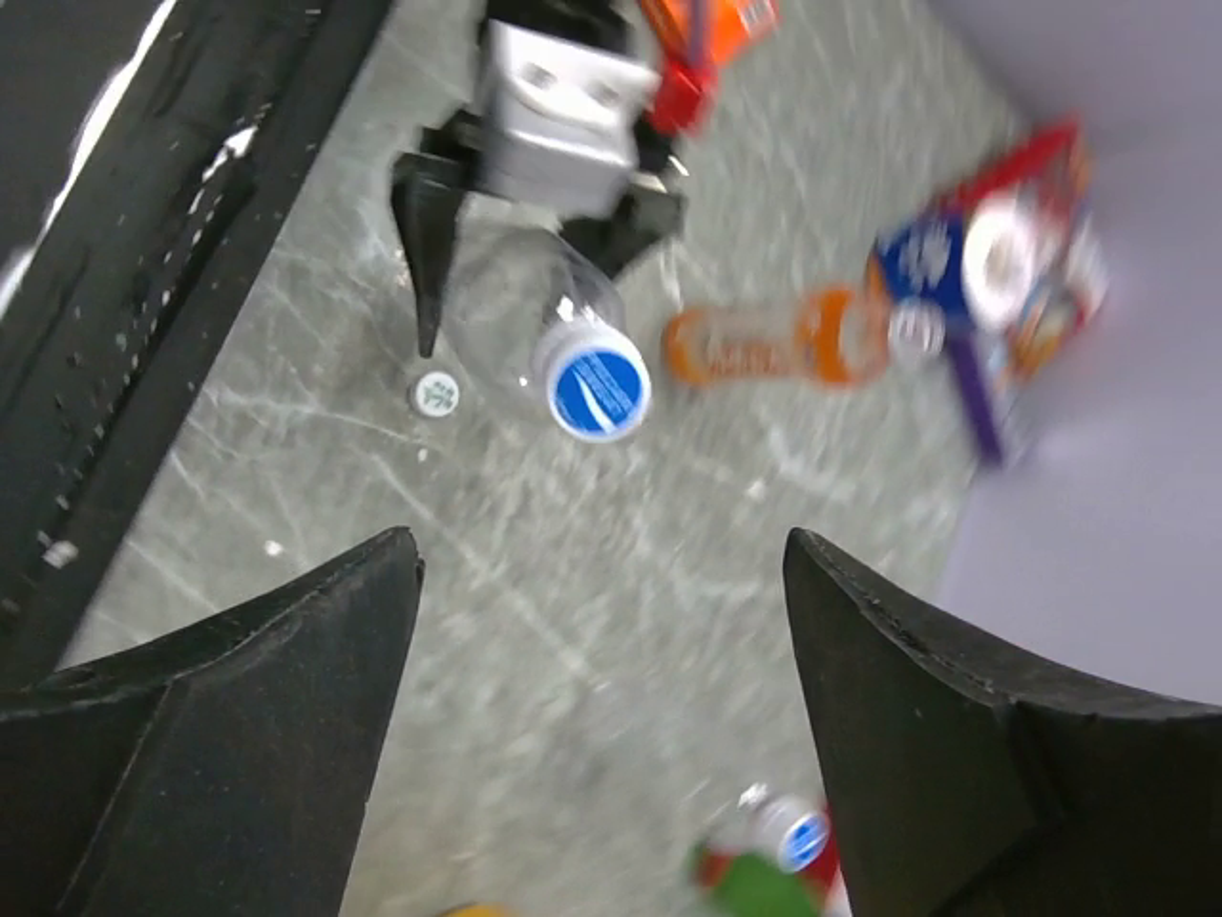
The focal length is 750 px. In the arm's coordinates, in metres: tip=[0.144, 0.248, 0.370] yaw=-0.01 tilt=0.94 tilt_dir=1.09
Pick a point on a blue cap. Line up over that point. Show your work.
Blue cap: pixel (598, 388)
Spot straight below the gripper: (313, 446)
Gap right in the picture ≈ 0.032 m
Gap up in the picture ≈ 0.032 m
Picture right, in the arm's axes = (cos(yaw), sin(yaw)) = (cos(-0.01), sin(-0.01)) = (1.000, -0.010)
Picture up, in the arm's axes = (-sin(yaw), cos(yaw)) = (0.010, 1.000)
Move = gap right * picture right + gap up * picture up = 0.032 * (1.000, -0.010) + 0.032 * (0.010, 1.000) = (0.032, 0.032) m
Target = tip + move = (0.144, 0.248) + (0.032, 0.032) = (0.176, 0.280) m
Length of the move = sqrt(0.032^2 + 0.032^2) = 0.045 m
Lined up to begin with (within 0.02 m)? 0.045 >= 0.02, so no
